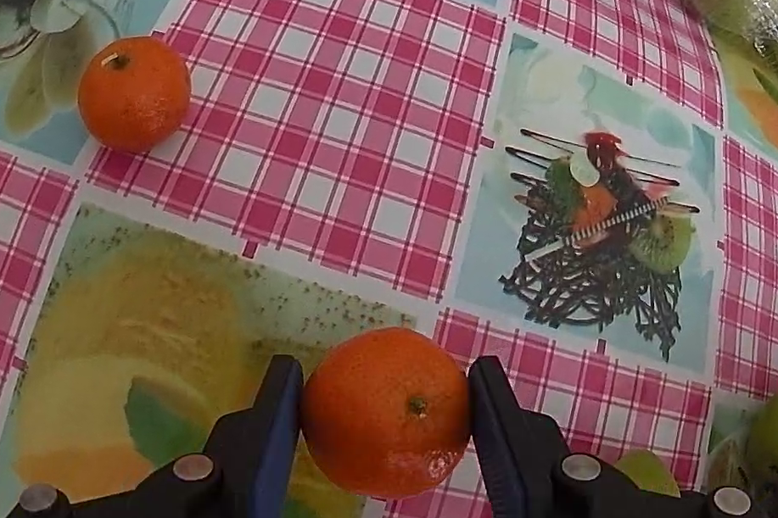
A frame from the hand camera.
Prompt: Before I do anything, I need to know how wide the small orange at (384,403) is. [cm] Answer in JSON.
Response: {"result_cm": 3.6}

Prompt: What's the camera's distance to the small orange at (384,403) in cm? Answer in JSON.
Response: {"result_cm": 10.2}

